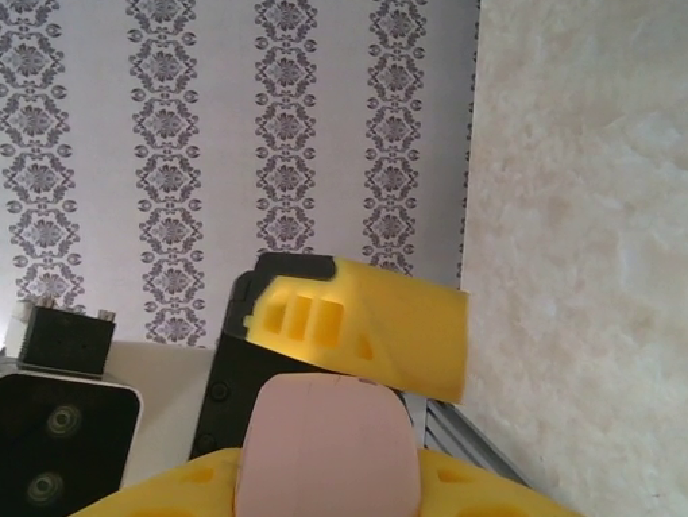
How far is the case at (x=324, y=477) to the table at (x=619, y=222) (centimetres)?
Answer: 39.7cm
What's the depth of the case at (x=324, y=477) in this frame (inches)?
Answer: 2.8in
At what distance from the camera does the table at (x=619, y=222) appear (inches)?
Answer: 15.9in
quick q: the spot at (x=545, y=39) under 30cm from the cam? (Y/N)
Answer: N
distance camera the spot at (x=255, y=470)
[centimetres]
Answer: 7.1cm
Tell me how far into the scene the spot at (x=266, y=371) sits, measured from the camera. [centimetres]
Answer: 16.9cm
